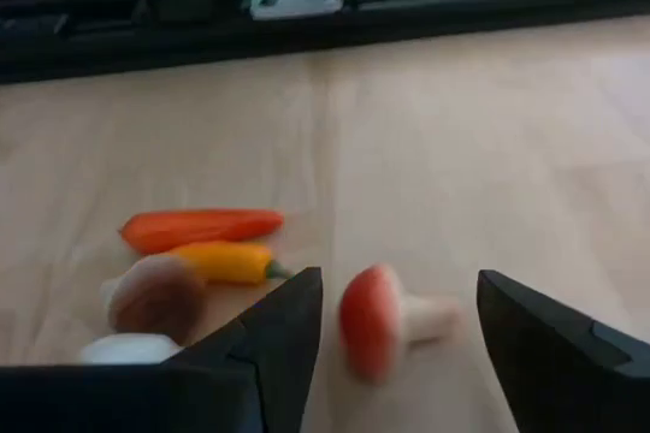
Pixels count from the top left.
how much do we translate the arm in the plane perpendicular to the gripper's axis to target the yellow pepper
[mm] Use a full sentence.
For a straight-on approach to the yellow pepper, shift the end effector 55 millimeters left and 0 millimeters up.

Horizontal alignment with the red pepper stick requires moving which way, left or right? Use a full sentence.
Horizontally, the red pepper stick is offset from the gripper to the left.

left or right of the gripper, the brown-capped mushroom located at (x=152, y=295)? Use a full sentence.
From the hand's current position, the brown-capped mushroom located at (x=152, y=295) is to the left.

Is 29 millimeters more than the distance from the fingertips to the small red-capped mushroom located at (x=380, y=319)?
yes

